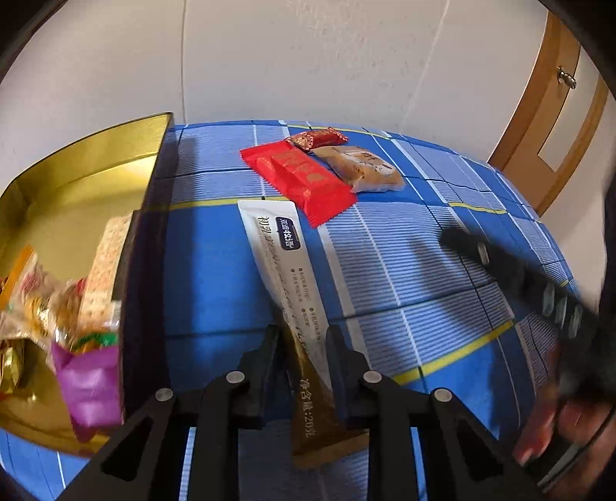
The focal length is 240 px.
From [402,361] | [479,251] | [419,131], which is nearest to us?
[479,251]

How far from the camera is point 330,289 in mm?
152

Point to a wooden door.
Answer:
[551, 116]

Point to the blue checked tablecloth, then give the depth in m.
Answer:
(404, 270), 0.172 m

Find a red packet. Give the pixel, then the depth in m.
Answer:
[300, 177], 0.183 m

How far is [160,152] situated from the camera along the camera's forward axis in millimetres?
130

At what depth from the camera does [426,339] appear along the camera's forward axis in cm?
14.1

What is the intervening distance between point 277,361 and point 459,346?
13.3 cm

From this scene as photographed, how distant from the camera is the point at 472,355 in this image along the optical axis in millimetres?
138

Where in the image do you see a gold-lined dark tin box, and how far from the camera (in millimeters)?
[116,170], 187 millimeters

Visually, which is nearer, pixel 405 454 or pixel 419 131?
pixel 405 454

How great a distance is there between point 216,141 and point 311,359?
0.825 feet

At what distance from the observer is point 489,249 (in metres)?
0.089

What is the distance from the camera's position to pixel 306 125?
0.291 metres

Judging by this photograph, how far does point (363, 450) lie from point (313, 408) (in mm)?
42

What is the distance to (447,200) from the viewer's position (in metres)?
0.247

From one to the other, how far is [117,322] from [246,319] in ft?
0.242

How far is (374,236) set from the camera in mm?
186

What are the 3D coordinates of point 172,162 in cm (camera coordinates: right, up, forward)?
(-11.9, 9.7, 17.5)

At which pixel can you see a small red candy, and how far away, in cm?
(320, 139), 24.2 cm

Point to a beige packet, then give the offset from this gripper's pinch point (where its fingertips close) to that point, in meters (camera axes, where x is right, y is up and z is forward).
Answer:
(362, 166), offset (0.053, 0.128, 0.064)

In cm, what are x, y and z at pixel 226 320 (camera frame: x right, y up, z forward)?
(-4.5, -2.9, 12.9)

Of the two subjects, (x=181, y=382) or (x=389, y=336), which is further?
(x=389, y=336)
